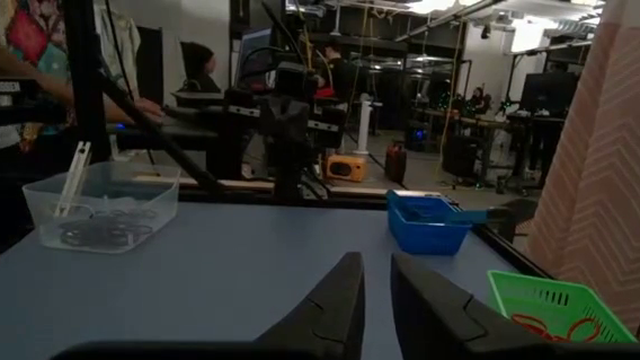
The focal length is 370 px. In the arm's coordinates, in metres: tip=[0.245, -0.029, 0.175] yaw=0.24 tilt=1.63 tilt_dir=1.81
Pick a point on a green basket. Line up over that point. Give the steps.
Green basket: pixel (560, 303)
Going straight down, the gripper lands: below the picture
Gap right in the picture ≈ 0.248 m
Gap up in the picture ≈ 0.261 m
Picture right, in the arm's axes = (cos(yaw), sin(yaw)) = (cos(0.24), sin(0.24)) = (0.971, 0.238)
Picture up, in the arm's axes = (-sin(yaw), cos(yaw)) = (-0.238, 0.971)
Move = gap right × picture right + gap up × picture up = 0.248 × (0.971, 0.238) + 0.261 × (-0.238, 0.971) = (0.179, 0.312) m
Target = tip + move = (0.245, -0.029) + (0.179, 0.312) = (0.424, 0.283) m
Length of the move = √(0.179² + 0.312²) = 0.360 m
Already lined up (within 0.02 m)? 0.360 ≥ 0.02, so no
